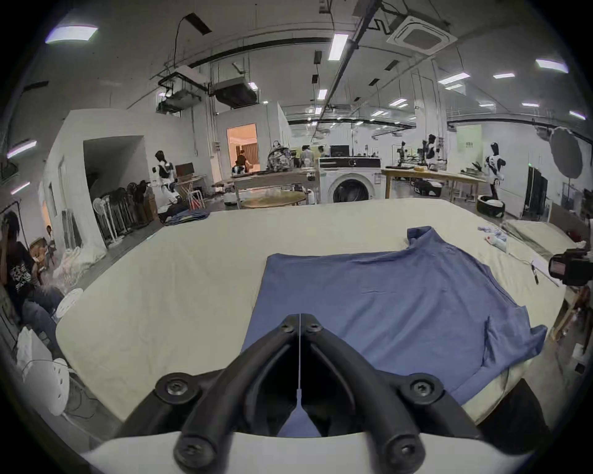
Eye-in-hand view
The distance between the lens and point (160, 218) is 300.4 cm.
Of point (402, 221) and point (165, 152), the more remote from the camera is point (165, 152).
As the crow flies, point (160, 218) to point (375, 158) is 395.4 cm.
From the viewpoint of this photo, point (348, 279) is 41.0 cm away.
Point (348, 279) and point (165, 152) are 582.8 cm apart.
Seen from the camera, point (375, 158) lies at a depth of 139.5 cm.
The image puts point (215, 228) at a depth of 80.0 cm.
